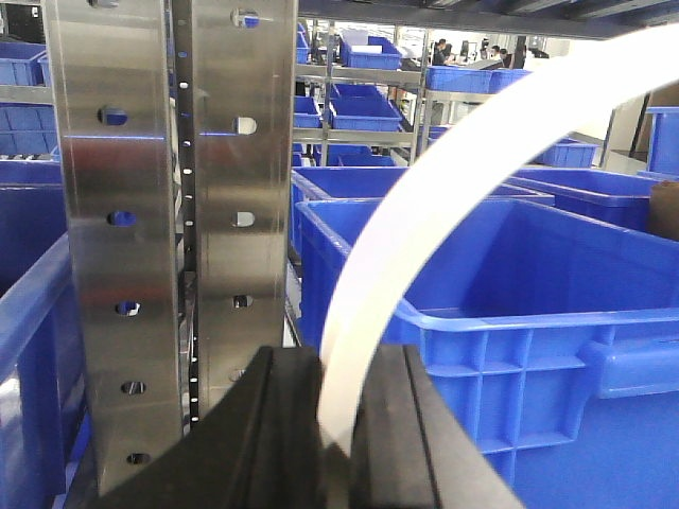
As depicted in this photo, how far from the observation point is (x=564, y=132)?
0.082m

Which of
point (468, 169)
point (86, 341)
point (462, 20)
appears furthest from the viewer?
point (462, 20)

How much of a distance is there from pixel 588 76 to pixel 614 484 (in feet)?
1.104

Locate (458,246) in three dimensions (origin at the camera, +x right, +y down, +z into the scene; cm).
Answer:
(17.8, 2.3, 72.0)

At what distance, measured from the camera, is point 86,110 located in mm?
220

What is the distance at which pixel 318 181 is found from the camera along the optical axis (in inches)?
44.53

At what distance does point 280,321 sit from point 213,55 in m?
0.150

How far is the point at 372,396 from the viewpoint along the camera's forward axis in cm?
9.3

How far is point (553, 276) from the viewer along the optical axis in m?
0.641

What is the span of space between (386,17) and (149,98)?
0.860m

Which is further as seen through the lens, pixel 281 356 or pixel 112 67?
pixel 112 67

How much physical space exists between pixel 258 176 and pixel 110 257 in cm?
7.8

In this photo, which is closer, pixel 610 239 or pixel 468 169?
pixel 468 169

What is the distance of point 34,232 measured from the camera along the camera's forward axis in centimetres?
59.5

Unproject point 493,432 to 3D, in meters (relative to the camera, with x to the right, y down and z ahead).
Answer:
(0.096, 0.118, 0.306)

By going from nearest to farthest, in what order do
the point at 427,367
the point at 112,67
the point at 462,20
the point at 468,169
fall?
the point at 468,169 → the point at 112,67 → the point at 427,367 → the point at 462,20

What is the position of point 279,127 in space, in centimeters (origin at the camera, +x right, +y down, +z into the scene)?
(-2.3, -4.9, 24.8)

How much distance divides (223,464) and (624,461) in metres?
0.340

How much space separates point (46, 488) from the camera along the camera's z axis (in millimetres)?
321

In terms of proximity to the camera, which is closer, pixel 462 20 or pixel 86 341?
pixel 86 341

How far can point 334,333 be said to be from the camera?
0.317 ft

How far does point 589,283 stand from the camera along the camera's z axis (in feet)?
1.910
